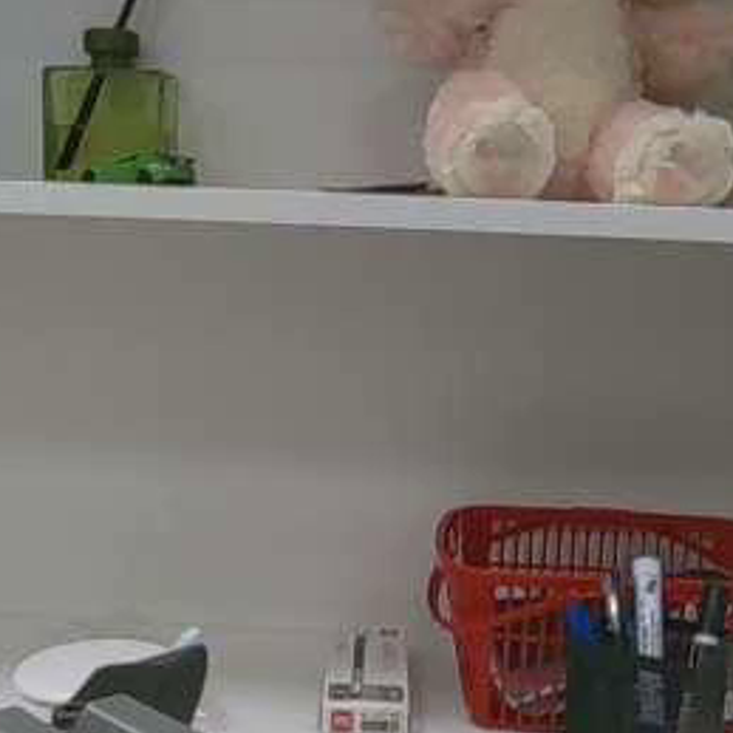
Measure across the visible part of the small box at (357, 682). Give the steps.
Real span ≈ 5.7 cm
Edge pixels: (324, 682), (408, 682)
Apparent span = 408 − 324 = 84 px
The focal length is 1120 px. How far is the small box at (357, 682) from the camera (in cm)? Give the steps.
Distance from the camera = focal length × real span / apparent span = 1120 × 5.7 / 84 = 76.0 cm
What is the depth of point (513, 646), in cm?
71.8
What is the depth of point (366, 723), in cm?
72.1
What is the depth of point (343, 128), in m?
0.839
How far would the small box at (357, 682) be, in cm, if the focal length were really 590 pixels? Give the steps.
Distance from the camera = focal length × real span / apparent span = 590 × 5.7 / 84 = 40.0 cm
